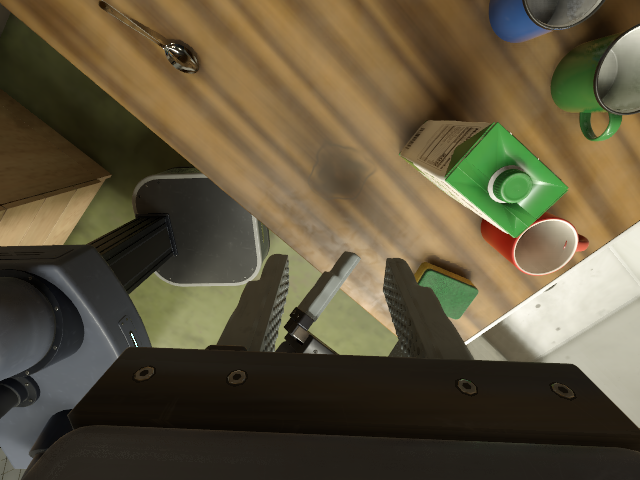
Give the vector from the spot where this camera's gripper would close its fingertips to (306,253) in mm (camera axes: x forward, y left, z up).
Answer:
(335, 31, -5)

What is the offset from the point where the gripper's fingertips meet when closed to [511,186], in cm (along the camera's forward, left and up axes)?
(8.0, -14.5, 6.0)

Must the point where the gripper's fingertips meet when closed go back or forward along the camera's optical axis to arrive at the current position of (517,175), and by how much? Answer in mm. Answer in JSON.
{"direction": "forward", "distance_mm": 77}

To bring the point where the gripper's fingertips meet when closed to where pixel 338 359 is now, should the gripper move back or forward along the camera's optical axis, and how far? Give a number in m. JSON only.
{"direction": "back", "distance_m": 0.090}

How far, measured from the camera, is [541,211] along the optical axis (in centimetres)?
26.4

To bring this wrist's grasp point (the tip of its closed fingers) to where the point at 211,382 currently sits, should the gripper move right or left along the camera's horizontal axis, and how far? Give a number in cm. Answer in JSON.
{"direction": "left", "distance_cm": 3.2}

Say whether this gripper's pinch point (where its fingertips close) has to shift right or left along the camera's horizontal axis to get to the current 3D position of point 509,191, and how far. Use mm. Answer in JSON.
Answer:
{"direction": "right", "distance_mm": 145}

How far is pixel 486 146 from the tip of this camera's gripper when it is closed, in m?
0.178

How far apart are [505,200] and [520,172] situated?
0.024 metres

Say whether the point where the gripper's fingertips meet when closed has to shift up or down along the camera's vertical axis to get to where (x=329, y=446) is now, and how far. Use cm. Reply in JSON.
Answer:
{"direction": "down", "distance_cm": 1.9}

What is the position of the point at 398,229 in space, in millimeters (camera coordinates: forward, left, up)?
(477, -124, 17)

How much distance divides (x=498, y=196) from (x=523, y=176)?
0.022 meters

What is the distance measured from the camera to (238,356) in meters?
0.073

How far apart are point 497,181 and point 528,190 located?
0.024 metres

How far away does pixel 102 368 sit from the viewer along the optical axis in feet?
1.651

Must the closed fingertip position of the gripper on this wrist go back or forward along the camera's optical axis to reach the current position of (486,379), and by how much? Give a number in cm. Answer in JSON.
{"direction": "back", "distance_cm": 9.5}

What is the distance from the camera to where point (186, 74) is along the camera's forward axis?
404 millimetres

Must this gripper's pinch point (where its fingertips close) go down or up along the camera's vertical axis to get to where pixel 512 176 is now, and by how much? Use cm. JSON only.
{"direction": "up", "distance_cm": 6.8}

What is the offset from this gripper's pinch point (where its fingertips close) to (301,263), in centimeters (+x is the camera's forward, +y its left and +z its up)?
(134.9, 10.1, -10.0)

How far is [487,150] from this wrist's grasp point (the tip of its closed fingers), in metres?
0.178
